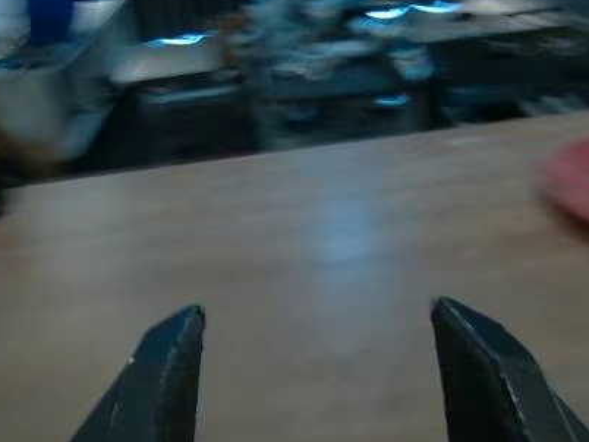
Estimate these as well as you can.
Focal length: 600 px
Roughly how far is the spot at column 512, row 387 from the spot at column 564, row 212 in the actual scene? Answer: 42.8 centimetres
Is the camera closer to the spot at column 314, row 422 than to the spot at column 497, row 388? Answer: no
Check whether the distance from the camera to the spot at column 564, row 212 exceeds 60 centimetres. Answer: no
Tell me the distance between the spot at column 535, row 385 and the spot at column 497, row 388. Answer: 0.5 centimetres
